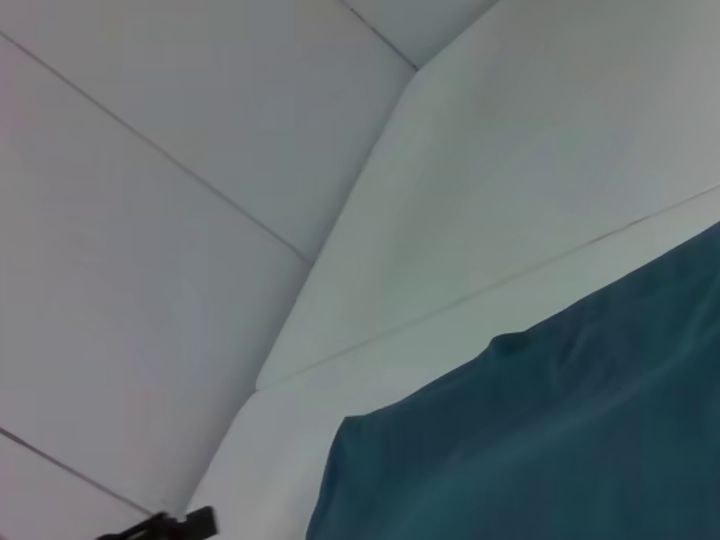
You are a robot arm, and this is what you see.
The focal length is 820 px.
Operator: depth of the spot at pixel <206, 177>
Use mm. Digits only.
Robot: 1058
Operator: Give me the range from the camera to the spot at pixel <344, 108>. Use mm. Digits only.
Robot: 1175
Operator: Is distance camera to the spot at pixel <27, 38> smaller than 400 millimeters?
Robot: no
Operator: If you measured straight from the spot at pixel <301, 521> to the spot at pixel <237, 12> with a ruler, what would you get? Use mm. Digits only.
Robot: 722
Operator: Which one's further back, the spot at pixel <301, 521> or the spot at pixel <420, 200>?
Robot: spot at pixel <420, 200>
